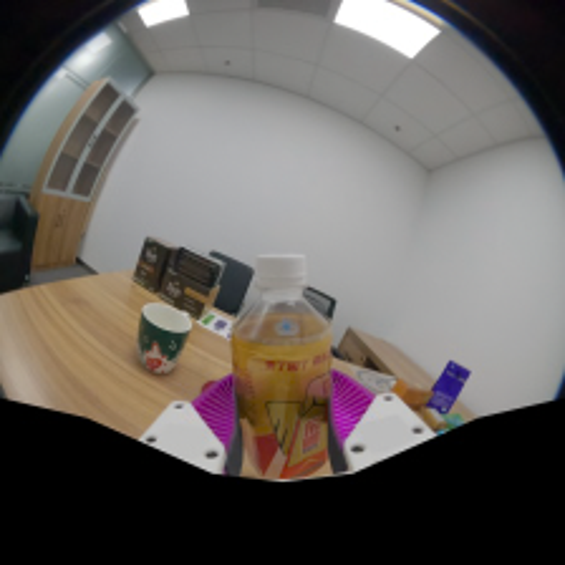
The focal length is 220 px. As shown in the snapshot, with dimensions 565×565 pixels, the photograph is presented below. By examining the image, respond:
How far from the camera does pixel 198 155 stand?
1.625 m

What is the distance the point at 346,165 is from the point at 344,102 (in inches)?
27.25

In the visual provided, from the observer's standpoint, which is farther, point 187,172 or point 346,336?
point 187,172

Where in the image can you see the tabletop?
(64, 341)

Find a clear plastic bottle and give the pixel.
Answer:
(281, 341)

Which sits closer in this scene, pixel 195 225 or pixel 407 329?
pixel 407 329

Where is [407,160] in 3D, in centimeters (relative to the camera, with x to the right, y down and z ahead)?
(133.5, -131.0, 182.9)

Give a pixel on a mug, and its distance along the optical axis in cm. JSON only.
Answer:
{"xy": [165, 334], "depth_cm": 27.5}

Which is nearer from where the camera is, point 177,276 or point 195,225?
point 177,276

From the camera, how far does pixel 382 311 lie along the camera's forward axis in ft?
6.454

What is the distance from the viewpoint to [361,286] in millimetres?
1917

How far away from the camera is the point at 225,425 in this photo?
0.257 feet

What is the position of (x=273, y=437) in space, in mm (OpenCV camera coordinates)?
(-5, 82, 94)

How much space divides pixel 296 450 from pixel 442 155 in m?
2.468

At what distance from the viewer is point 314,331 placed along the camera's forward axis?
9.9cm

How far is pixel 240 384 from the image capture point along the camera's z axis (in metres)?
0.101

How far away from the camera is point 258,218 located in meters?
1.758

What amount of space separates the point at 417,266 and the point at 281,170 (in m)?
1.467

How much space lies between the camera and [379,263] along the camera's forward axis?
1911mm

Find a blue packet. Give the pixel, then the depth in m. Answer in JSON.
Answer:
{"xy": [447, 387], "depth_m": 0.531}

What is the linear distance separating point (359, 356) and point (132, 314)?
121.4cm

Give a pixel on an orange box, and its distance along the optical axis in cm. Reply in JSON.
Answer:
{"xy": [407, 394], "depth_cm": 51.1}
